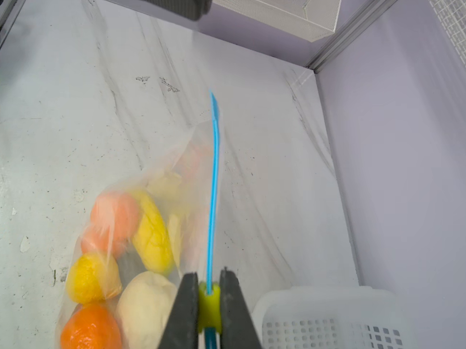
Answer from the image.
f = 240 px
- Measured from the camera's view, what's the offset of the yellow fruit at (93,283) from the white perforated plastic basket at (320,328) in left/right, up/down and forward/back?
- left by 31.8 cm, up by 14.5 cm, back by 13.9 cm
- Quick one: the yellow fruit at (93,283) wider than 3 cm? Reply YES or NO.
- YES
